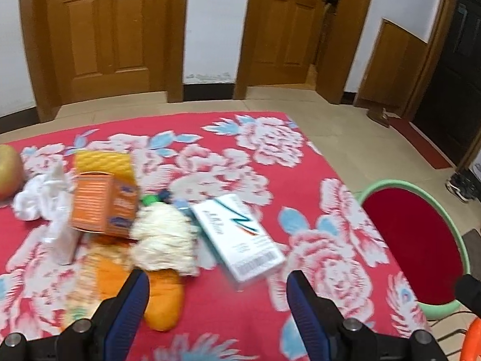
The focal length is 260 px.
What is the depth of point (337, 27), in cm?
154.8
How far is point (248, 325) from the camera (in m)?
0.19
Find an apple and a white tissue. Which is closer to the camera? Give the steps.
Apple: pixel (1, 171), depth ≈ 21.3 cm
White tissue: pixel (166, 235), depth ≈ 18.5 cm
Compare the depths: 18.5 < 21.3
Closer to the camera: white tissue
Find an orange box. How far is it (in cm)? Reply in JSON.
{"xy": [105, 201], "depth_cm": 18.9}
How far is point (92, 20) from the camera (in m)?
1.15
